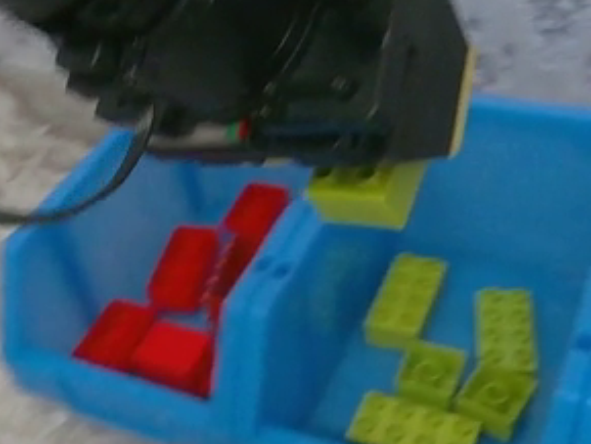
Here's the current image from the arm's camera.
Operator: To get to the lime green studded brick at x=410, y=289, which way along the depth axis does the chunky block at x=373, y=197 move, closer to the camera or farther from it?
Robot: Farther.
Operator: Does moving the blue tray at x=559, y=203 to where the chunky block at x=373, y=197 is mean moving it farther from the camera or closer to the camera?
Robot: Closer.
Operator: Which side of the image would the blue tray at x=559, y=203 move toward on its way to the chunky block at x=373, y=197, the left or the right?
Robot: Left.
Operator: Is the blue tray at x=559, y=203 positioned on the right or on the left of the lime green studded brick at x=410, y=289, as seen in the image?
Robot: Right.
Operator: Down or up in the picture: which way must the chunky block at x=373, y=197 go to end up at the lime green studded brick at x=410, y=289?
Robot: Down.
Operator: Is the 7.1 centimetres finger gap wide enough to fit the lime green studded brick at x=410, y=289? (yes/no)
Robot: Yes.
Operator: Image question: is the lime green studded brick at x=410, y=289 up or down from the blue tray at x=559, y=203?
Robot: Down.
